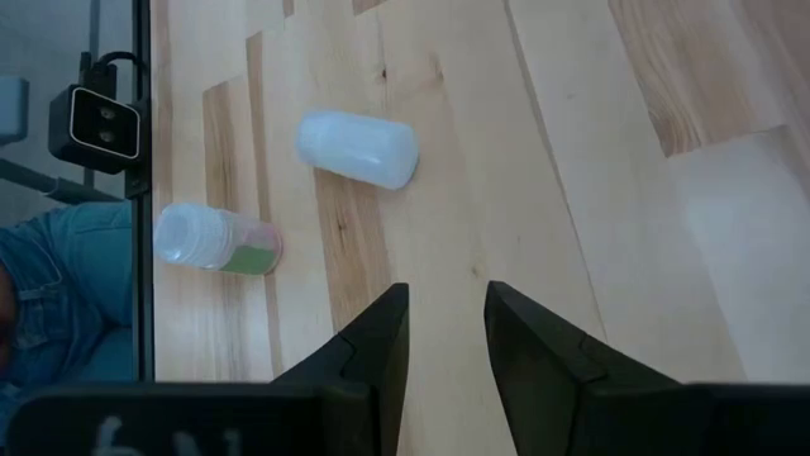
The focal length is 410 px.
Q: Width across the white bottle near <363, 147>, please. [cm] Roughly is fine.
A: 3
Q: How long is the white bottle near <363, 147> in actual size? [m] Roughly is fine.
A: 0.07
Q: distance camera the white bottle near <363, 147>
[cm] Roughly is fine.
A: 20
